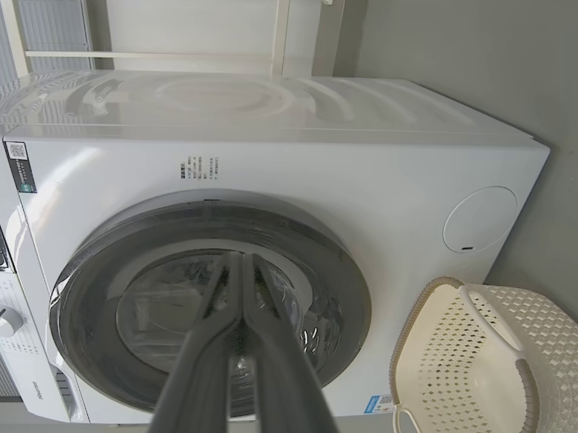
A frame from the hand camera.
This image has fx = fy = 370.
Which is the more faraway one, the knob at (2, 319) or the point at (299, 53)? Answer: the point at (299, 53)
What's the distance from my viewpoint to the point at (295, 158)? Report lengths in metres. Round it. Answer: 0.44m
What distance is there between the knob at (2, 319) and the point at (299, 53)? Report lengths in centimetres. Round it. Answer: 106cm
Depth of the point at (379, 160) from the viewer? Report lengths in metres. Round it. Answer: 0.46m
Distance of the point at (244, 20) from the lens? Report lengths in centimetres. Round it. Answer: 109cm
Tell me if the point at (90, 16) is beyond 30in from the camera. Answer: yes
